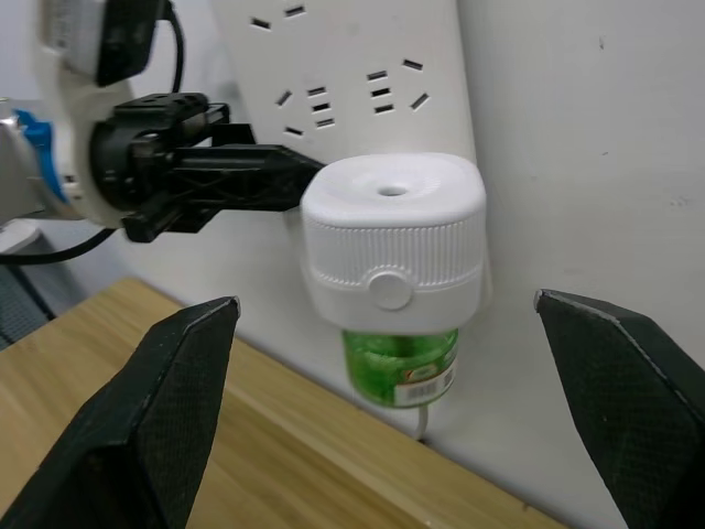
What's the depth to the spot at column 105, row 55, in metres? About 0.170 m.
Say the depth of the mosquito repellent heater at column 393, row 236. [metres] About 0.122 m.
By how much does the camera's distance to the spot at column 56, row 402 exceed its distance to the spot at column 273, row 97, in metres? About 0.308 m.
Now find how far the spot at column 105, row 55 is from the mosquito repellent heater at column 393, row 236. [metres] About 0.143 m.
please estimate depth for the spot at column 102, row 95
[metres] About 0.190 m.
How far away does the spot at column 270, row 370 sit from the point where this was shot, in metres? About 0.482 m.
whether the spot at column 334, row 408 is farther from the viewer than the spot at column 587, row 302 Yes.
